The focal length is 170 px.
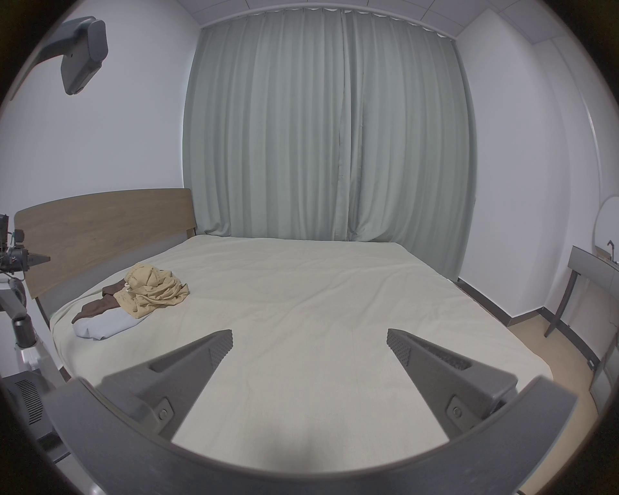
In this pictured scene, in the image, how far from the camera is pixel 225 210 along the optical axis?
1.468m

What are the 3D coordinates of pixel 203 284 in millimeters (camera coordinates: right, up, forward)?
(-479, -166, 674)

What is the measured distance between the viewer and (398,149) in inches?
45.44

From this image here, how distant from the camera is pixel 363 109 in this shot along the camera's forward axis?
1.099 meters

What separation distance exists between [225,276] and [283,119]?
4.252 ft

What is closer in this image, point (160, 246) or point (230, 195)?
point (160, 246)

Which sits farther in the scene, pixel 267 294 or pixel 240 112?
pixel 240 112

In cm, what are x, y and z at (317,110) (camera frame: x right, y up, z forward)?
(6.8, 114.5, 114.6)

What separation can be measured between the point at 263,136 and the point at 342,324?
1.495m

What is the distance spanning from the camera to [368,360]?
1.150ft

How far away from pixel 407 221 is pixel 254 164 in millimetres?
1419

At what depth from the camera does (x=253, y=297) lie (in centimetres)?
60.8

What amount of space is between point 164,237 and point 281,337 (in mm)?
1330

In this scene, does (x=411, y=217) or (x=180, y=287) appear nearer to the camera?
(x=180, y=287)

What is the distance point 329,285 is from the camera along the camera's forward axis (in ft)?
2.350

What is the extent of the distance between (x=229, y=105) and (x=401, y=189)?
5.512ft

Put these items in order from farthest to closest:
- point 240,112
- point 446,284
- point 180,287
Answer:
point 240,112
point 446,284
point 180,287

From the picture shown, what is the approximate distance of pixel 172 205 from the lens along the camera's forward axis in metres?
1.162

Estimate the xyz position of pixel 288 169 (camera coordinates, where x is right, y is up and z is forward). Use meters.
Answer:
(-0.175, 0.657, 1.321)

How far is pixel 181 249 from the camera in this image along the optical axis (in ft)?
3.514

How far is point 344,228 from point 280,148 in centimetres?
86.0

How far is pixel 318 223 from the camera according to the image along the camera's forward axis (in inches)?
58.04

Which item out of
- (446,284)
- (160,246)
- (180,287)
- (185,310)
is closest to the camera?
(185,310)
